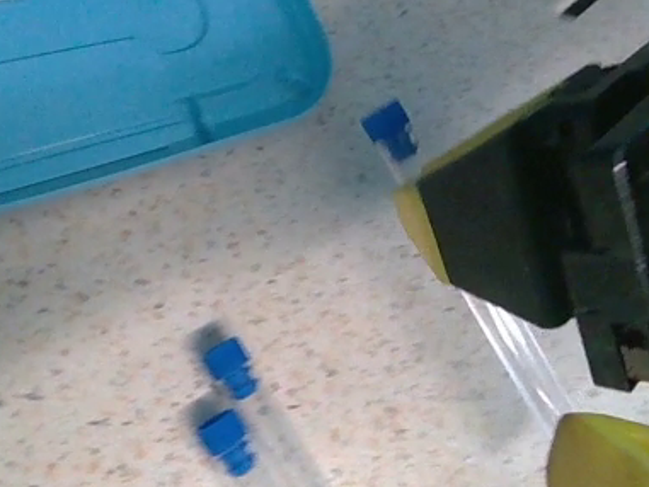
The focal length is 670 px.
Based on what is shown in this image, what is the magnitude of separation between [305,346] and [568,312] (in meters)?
0.104

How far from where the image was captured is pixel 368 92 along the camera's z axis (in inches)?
12.38

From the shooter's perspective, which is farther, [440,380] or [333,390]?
[440,380]

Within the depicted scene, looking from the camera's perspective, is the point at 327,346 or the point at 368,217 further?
the point at 368,217

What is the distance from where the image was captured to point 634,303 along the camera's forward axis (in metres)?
0.153

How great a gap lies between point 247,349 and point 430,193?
0.319ft

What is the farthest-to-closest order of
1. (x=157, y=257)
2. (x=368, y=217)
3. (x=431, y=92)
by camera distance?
(x=431, y=92) → (x=368, y=217) → (x=157, y=257)

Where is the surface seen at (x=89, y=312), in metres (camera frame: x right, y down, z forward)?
(-0.083, 0.024, 0.229)

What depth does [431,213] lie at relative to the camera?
202 mm

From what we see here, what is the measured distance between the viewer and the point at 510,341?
307 mm

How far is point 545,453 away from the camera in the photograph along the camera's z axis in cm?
29.7

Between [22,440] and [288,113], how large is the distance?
163mm

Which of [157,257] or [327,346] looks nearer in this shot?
[157,257]

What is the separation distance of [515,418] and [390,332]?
66mm

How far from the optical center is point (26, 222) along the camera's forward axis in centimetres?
22.8

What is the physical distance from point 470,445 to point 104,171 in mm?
183

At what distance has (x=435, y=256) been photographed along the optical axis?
0.210 metres

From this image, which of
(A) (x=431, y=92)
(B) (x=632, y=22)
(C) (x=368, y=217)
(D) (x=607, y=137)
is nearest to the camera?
(D) (x=607, y=137)

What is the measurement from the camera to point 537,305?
19.1cm

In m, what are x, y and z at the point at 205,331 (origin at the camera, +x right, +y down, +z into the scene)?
(-0.045, 0.033, 0.247)

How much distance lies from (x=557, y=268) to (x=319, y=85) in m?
0.141

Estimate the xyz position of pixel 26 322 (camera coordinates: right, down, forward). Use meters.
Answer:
(-0.102, 0.027, 0.219)

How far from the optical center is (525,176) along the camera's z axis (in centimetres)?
17.6
